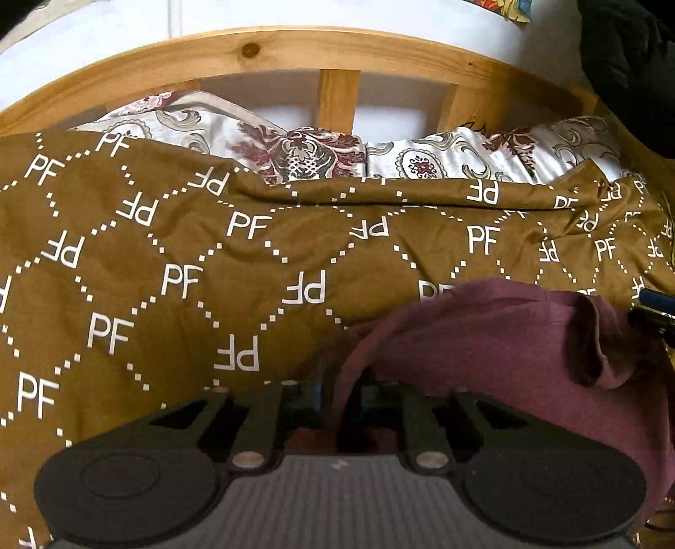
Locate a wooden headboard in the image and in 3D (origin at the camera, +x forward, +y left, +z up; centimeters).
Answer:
(295,46), at (26.5, 5.1, 27.4)

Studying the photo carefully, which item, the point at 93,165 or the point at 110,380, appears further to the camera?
the point at 93,165

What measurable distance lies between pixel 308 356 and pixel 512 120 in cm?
48.8

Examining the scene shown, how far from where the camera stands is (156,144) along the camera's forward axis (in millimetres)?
222

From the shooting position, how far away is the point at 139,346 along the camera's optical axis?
0.181 metres

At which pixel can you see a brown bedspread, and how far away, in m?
(169, 253), 0.214 m

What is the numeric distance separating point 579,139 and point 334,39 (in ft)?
1.217

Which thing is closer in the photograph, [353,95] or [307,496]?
[307,496]

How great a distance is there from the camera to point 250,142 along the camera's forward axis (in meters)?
0.297

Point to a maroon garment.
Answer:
(484, 338)

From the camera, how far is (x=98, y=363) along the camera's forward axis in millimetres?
157

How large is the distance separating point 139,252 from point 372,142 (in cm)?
35.3

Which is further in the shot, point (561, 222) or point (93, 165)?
point (561, 222)

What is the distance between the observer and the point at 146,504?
0.039 m

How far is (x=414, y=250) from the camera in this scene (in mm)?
240

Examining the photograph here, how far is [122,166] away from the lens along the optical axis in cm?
20.2

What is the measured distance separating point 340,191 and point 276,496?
0.795 feet

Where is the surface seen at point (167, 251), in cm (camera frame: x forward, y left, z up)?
(21.4, 13.4, 3.2)

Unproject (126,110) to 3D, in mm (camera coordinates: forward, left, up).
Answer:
(237, 234, 198)

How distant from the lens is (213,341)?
0.673 ft
